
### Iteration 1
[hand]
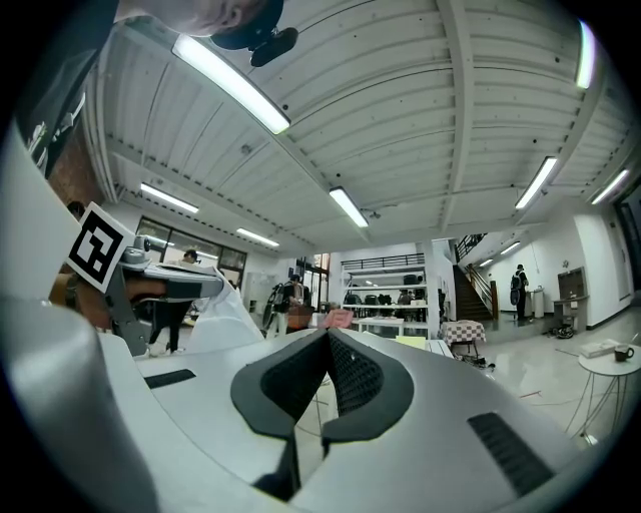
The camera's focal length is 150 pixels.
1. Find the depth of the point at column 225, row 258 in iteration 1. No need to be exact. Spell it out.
four hundred forty-four centimetres

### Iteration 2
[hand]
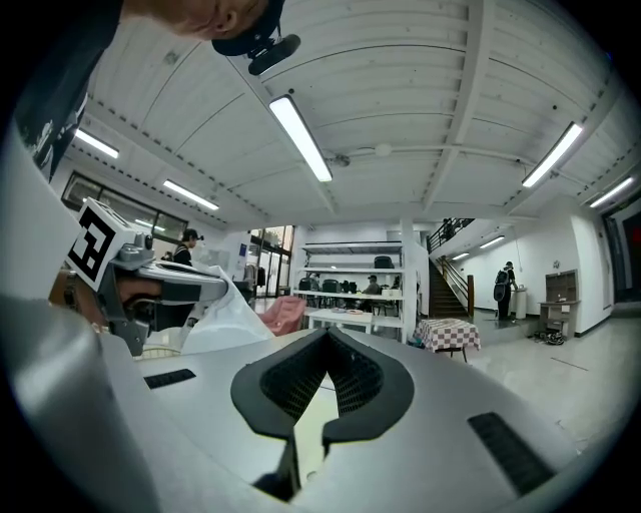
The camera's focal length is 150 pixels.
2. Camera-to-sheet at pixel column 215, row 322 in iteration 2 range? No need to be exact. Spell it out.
fourteen centimetres
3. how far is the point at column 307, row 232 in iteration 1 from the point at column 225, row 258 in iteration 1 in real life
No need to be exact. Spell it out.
two hundred ninety-four centimetres
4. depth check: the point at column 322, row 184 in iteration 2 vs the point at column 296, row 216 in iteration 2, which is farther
the point at column 296, row 216 in iteration 2
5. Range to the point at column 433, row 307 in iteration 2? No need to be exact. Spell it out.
four hundred eleven centimetres
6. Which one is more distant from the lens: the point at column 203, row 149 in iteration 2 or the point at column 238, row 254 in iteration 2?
the point at column 238, row 254 in iteration 2
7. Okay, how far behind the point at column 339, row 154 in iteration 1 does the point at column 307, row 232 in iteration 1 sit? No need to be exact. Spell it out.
two hundred thirty-six centimetres
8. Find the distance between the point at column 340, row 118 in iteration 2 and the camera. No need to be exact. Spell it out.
one hundred thirty-one centimetres
